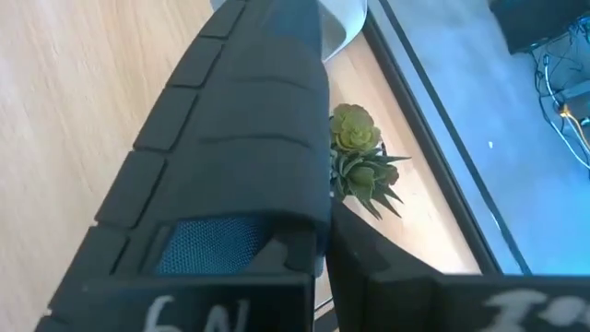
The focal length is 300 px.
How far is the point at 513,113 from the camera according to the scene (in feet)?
7.115

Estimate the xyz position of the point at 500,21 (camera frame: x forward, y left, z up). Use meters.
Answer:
(2.404, -1.636, 1.157)

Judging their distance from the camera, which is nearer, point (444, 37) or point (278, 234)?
point (278, 234)

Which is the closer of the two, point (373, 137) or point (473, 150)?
point (373, 137)

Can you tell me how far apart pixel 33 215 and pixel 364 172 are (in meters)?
0.321

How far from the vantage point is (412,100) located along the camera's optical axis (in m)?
0.501

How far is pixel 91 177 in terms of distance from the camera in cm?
30.5

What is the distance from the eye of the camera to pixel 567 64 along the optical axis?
2404 millimetres

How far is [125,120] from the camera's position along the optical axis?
13.05 inches

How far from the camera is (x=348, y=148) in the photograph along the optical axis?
34.2 centimetres

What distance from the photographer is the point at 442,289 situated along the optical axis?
3.7 cm

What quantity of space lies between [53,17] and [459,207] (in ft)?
1.957

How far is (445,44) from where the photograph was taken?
6.743ft

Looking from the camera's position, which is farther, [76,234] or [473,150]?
[473,150]

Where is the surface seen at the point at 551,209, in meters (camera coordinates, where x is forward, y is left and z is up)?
(2.047, -1.747, -0.303)

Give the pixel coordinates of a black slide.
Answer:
(245, 120)

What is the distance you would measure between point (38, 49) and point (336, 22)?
35.0cm

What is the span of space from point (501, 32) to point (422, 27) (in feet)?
2.938
